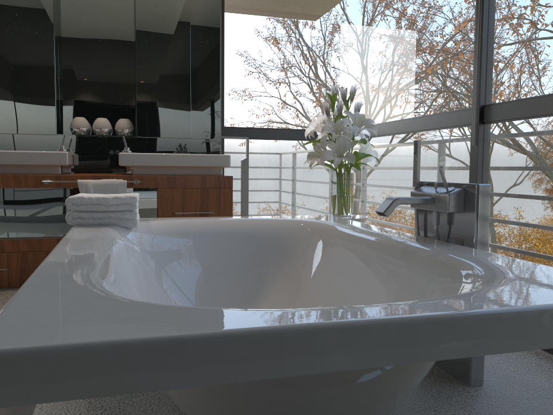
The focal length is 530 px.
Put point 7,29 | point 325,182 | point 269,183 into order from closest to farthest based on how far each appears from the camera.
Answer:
point 7,29
point 269,183
point 325,182

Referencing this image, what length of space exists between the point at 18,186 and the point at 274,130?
189cm

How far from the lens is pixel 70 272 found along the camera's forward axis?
128 centimetres

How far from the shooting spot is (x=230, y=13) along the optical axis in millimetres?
6670

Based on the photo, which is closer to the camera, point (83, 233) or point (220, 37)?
point (83, 233)

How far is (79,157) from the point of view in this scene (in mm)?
3787

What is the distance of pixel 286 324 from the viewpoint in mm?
865

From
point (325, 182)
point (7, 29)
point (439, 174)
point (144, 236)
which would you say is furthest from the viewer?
point (325, 182)

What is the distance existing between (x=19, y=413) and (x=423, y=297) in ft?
4.26

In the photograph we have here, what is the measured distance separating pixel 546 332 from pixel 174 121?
3.32 meters

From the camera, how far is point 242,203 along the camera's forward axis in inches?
152

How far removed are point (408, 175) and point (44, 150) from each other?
3.22 meters

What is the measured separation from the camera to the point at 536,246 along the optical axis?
4910 centimetres

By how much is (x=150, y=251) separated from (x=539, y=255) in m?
3.72

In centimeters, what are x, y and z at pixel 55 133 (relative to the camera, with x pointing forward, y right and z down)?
(371, -155, -52)

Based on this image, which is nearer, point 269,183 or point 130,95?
point 130,95

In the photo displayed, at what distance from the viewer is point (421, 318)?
92 centimetres

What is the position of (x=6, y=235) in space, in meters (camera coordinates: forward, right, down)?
(3.31, -1.70, 0.18)

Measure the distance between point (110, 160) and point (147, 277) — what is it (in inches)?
70.6

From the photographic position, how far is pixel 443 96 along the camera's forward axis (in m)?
14.3

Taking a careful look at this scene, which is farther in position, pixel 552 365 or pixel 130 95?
pixel 130 95

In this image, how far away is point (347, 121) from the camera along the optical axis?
2981 millimetres

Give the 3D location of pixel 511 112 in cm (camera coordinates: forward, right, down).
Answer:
(239, 107, -43)
